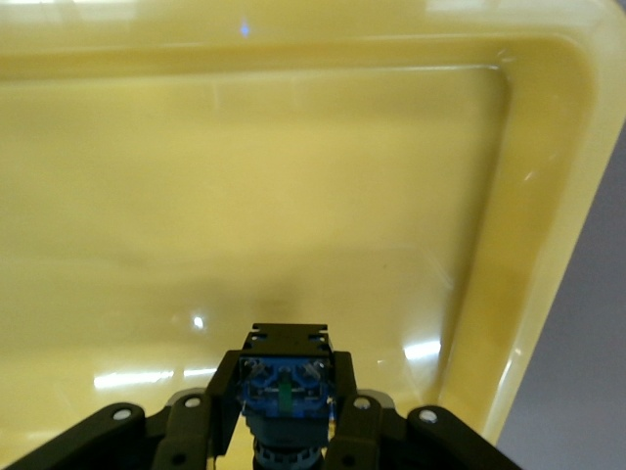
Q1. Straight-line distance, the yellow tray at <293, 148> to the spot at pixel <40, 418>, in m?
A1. Approximately 0.207 m

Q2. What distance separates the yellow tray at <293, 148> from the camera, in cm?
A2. Approximately 14.7 cm

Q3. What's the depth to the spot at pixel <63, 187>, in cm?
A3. Approximately 14.5 cm

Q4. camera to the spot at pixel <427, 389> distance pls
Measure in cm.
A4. Approximately 23.3 cm

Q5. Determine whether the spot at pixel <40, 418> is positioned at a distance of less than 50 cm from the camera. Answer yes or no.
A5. Yes

